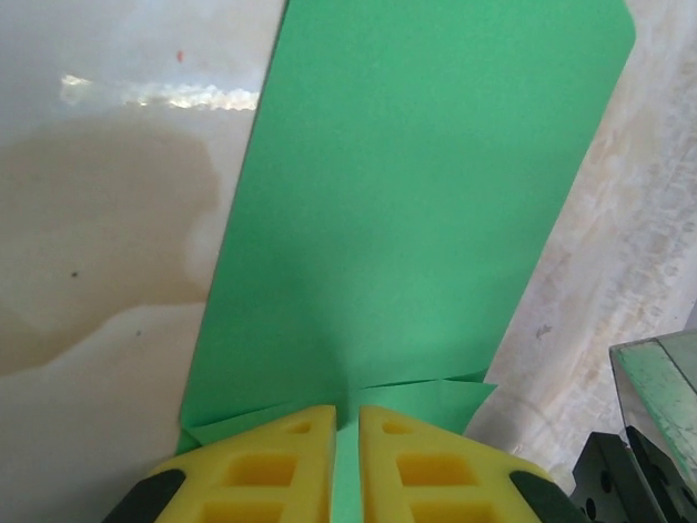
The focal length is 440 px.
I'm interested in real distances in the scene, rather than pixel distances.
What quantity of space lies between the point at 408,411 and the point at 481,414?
0.051 meters

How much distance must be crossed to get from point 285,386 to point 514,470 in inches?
1.62

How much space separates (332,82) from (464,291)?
0.068 meters

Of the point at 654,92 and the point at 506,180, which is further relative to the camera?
the point at 654,92

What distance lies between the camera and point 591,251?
174mm

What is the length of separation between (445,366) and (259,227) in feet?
0.256

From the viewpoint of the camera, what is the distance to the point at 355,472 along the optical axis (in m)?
0.108

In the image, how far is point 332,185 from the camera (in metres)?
0.073

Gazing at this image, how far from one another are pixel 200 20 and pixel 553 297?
152mm

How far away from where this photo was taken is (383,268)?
0.089 m

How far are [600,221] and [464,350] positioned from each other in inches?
3.46

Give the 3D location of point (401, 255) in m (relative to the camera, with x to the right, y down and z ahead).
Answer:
(0.011, -0.001, 0.092)

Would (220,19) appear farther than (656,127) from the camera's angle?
No

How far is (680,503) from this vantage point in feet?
0.355

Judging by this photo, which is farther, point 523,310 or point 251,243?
point 523,310

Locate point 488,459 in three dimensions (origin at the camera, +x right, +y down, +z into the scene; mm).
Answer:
(22, 31, 67)

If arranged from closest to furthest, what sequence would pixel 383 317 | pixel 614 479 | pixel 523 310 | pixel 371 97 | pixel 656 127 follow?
1. pixel 371 97
2. pixel 383 317
3. pixel 614 479
4. pixel 523 310
5. pixel 656 127

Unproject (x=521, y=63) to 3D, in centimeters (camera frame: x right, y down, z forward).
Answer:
(3.8, -4.4, 9.6)

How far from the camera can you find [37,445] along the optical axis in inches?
2.10

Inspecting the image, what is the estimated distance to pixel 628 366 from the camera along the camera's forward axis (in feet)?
0.286

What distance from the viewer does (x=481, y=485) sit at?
0.060 metres

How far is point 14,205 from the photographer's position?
1.73 inches

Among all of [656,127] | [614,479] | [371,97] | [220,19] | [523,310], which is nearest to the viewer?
[220,19]
